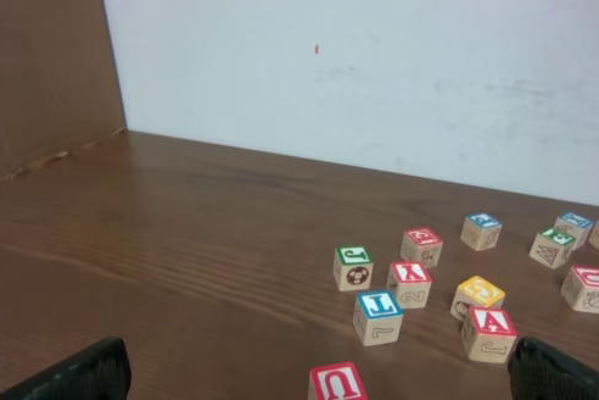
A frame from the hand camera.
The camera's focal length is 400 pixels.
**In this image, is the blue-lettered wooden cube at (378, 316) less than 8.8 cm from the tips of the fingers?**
no

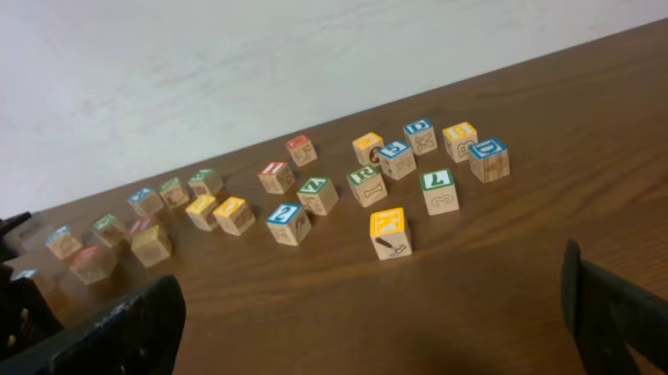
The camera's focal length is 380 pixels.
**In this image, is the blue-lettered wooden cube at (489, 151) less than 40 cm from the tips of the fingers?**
yes

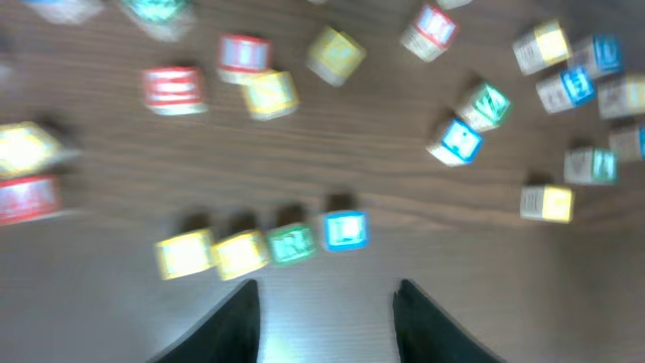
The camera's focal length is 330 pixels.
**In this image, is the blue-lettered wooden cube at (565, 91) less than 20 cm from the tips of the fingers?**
no

